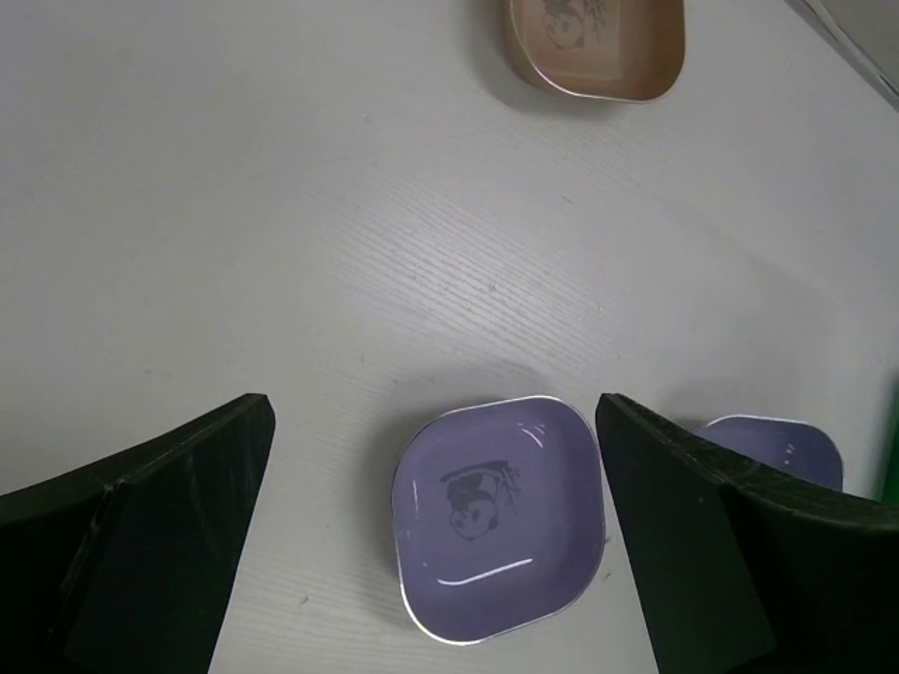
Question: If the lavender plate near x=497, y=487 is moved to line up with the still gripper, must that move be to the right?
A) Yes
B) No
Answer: B

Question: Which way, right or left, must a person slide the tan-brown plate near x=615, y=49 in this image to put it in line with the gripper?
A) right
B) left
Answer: B

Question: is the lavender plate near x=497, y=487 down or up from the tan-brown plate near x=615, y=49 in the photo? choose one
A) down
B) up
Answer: A

